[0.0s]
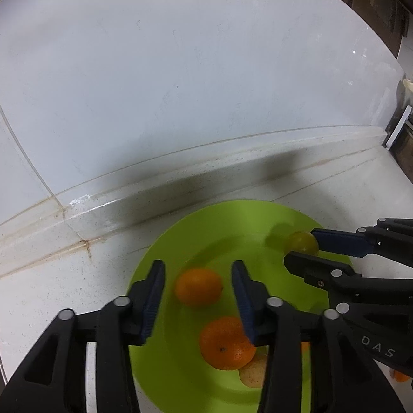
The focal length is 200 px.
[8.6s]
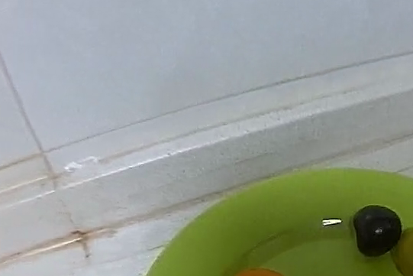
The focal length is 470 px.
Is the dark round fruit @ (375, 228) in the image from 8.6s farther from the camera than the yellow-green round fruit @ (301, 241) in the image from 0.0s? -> yes
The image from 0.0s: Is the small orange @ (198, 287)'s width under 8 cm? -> yes
